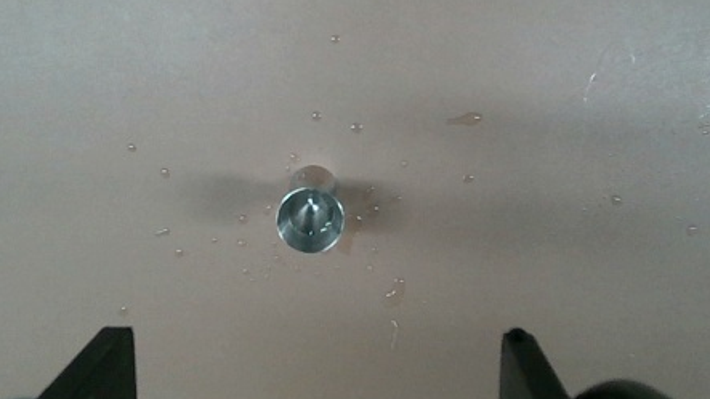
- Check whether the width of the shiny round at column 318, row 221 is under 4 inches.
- yes
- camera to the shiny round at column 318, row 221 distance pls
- 17.9 inches
